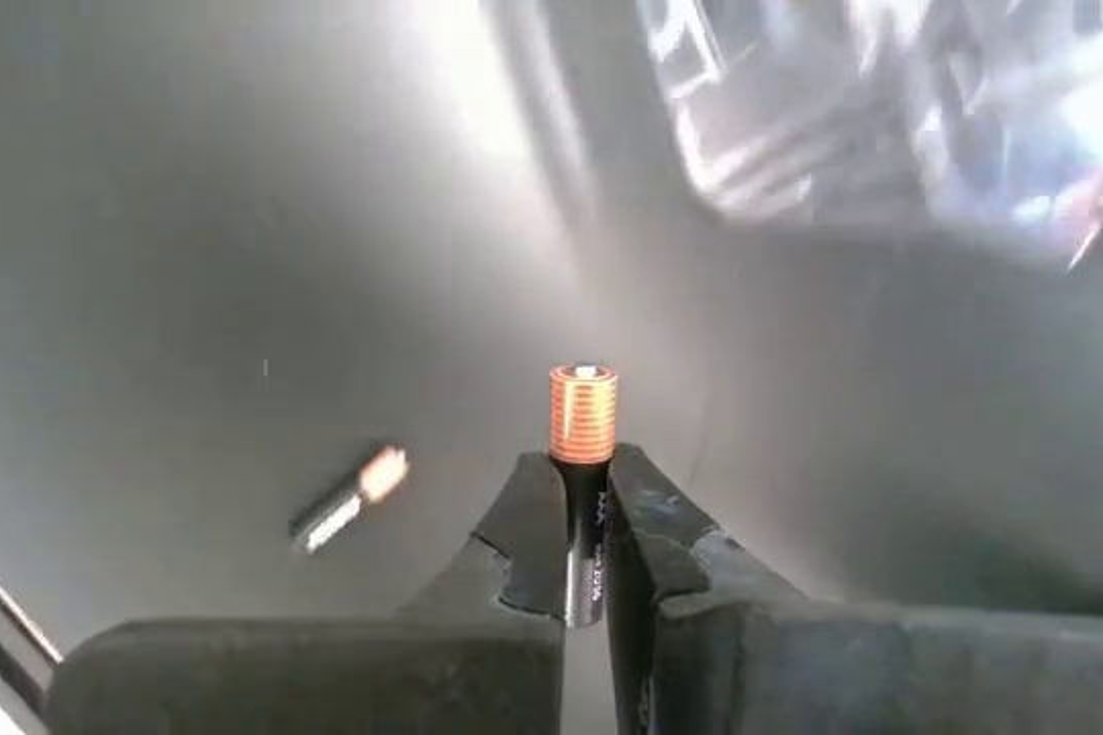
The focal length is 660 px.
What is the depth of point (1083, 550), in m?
0.303
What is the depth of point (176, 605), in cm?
22.2
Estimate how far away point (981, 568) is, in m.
0.292
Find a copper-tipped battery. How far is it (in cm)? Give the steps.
Pixel: (581, 384)
Edge pixels: (583, 364), (583, 625)
Apparent span = 625 − 364 = 261 px
Physical span ≈ 3.9 cm
Distance = focal length × physical span / apparent span = 660 × 3.9 / 261 = 9.9 cm
